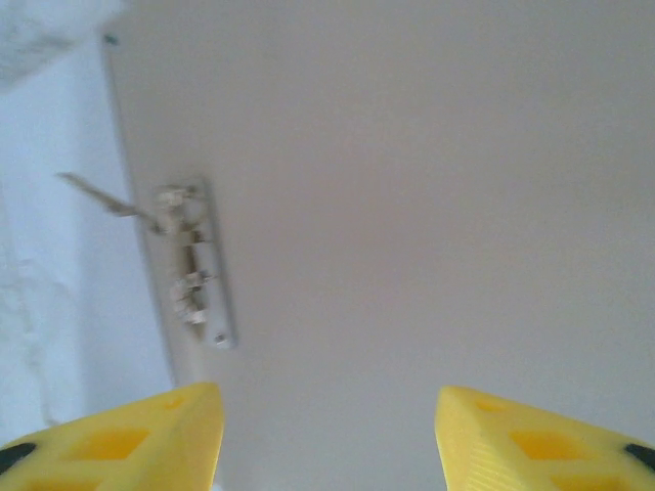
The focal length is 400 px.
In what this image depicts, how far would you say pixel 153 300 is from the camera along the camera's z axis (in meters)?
0.27

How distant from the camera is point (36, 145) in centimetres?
32.1

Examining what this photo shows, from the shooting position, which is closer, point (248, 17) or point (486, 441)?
point (486, 441)

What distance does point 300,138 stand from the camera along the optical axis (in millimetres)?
186

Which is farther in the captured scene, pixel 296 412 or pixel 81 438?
pixel 296 412

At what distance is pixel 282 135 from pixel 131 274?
163mm

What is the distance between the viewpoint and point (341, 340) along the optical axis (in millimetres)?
194

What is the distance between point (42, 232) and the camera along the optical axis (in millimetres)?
342

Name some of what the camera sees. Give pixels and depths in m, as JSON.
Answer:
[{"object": "clip", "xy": [189, 266], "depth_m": 0.236}]

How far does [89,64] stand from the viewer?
262 millimetres

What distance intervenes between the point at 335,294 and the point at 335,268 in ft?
0.04

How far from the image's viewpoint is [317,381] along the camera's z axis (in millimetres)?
206

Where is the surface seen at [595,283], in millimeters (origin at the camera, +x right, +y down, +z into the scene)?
(91, 12, 135)

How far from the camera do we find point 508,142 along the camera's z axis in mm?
141

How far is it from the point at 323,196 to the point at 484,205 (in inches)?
2.76

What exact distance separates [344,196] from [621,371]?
0.12m

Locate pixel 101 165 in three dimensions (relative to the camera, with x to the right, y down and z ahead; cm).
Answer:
(-15.5, -5.8, 27.5)

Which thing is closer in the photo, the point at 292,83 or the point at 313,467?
the point at 292,83
